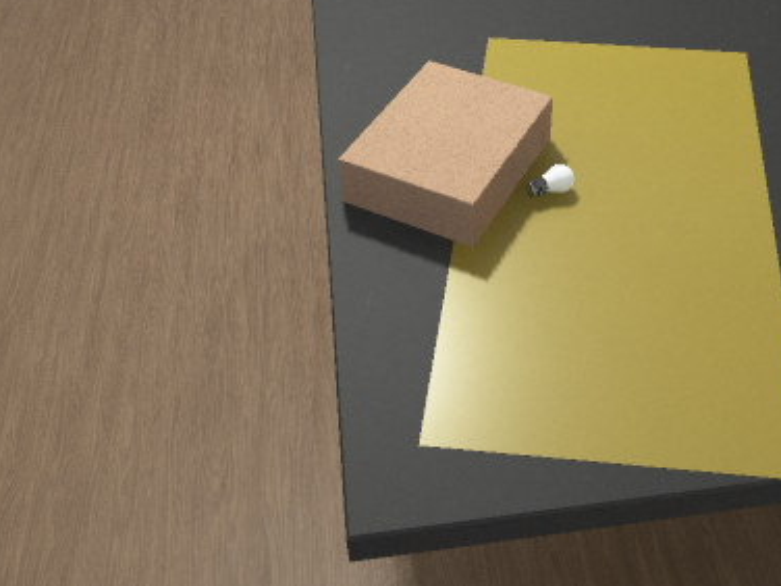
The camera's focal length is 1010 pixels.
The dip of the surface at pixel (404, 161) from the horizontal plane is 0°.
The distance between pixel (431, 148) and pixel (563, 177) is 11.0 cm.
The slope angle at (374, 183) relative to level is 89°.
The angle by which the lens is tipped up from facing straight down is 43°.
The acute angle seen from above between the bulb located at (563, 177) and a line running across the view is 26°.
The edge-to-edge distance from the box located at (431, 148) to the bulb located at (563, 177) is 1.1 cm.
